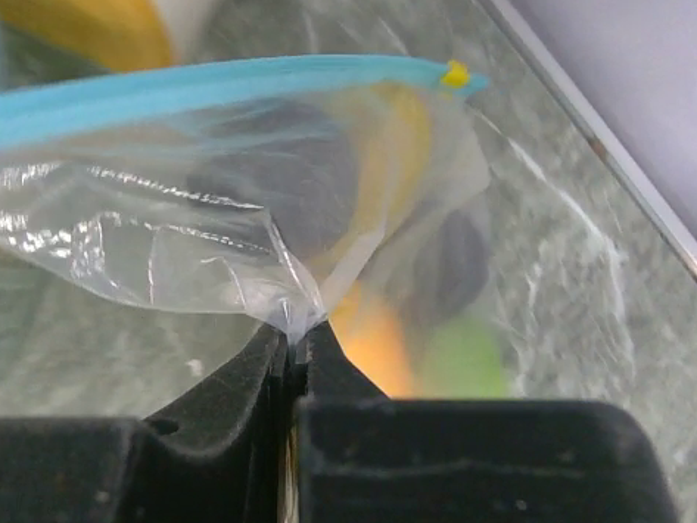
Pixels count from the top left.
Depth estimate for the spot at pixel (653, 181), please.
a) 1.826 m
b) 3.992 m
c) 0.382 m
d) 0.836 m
c)
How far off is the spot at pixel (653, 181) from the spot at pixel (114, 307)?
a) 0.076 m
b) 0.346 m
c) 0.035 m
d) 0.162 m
b)
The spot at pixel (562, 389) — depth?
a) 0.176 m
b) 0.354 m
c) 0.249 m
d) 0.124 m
b)
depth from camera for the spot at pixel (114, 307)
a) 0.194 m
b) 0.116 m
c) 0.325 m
c)
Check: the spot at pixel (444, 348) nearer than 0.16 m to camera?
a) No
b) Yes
a)
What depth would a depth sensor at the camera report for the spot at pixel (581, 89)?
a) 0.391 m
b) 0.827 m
a)
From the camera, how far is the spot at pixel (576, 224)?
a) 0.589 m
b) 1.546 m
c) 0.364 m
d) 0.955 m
c)
